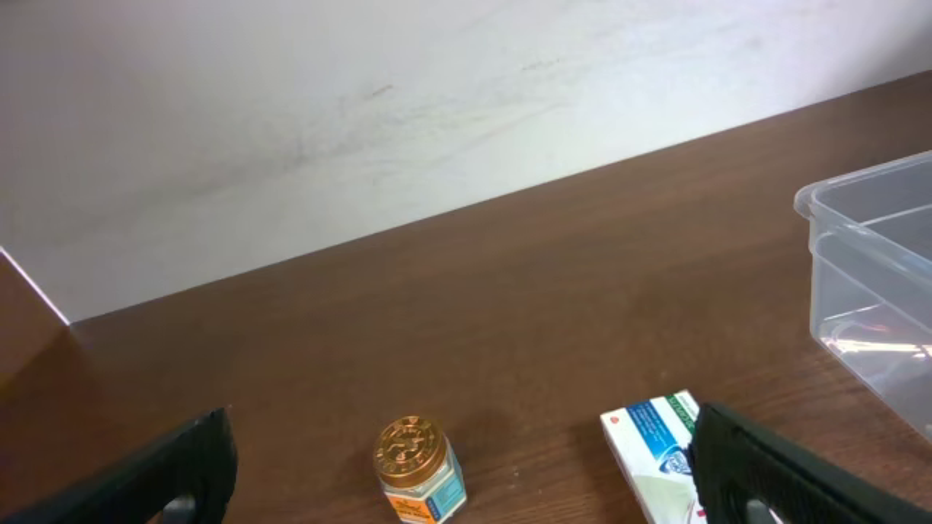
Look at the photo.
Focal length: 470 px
Operator: If someone accidentally deleted half the image and the part of the container at pixel (x=865, y=208) survived, which half went, left or right?
Options: left | right
Robot: left
Operator: If a curtain were drawn across the photo starting from the right edge, would the box at pixel (x=648, y=428) be hidden before the centre is?
Options: yes | no
Robot: yes
